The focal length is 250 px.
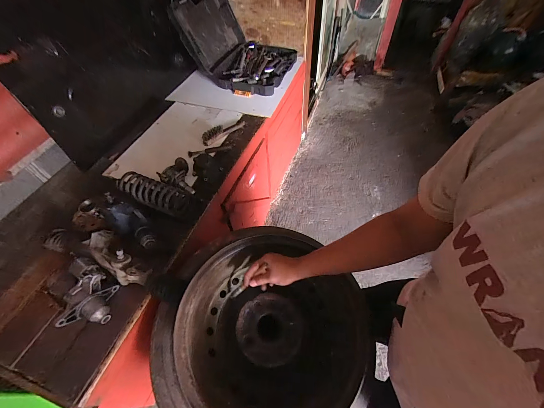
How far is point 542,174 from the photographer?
19.0 centimetres

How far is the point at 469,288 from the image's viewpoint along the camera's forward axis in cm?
23.8

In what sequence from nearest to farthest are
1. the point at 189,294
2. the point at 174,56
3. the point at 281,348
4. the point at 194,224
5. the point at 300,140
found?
1. the point at 189,294
2. the point at 281,348
3. the point at 194,224
4. the point at 174,56
5. the point at 300,140

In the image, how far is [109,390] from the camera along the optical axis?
61.1 cm

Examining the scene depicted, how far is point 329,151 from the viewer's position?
188.4 centimetres

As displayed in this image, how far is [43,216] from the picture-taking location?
82.6 centimetres

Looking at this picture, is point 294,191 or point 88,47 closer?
point 88,47

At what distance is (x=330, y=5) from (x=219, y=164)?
73.15 inches

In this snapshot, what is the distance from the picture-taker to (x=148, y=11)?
1.004 metres

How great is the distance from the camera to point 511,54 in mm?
1758

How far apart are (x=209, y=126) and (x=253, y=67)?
0.446 metres

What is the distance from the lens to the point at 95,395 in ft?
1.887

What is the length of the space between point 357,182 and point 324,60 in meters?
1.235

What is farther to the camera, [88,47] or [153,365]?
[88,47]

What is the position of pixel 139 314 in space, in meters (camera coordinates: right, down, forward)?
(-0.345, 0.288, 0.641)

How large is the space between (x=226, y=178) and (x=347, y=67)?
2.093 m

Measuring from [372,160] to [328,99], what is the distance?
2.687 feet

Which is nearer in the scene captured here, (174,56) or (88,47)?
(88,47)

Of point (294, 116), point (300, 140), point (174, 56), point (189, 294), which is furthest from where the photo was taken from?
point (300, 140)

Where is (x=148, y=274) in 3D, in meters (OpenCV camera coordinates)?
(-0.311, 0.177, 0.620)

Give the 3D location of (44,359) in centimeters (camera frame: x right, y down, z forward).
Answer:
(-54.6, 37.2, 58.9)

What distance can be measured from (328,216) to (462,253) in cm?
133.7

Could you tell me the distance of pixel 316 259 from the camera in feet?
1.643
